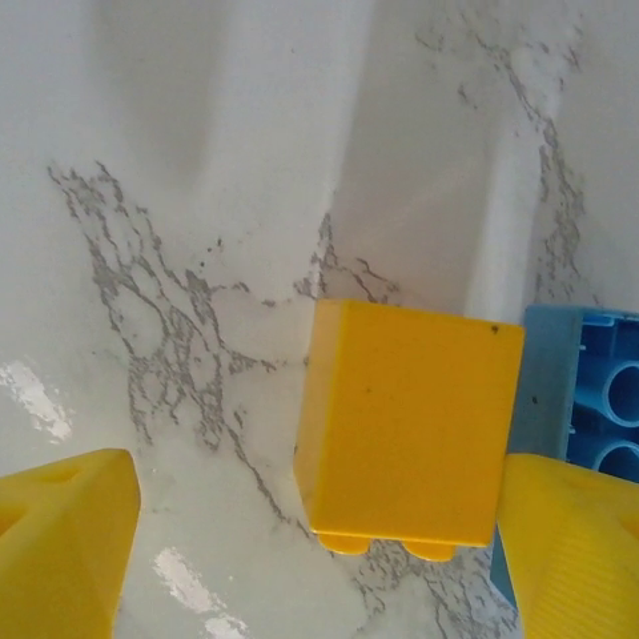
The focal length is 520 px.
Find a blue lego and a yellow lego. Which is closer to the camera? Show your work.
Blue lego: pixel (614, 400), depth ≈ 10.7 cm
Yellow lego: pixel (408, 418), depth ≈ 8.6 cm
Comparison: 8.6 < 10.7
Answer: yellow lego
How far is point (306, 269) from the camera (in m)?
0.114
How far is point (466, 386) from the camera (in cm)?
8.8
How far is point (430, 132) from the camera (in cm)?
11.6
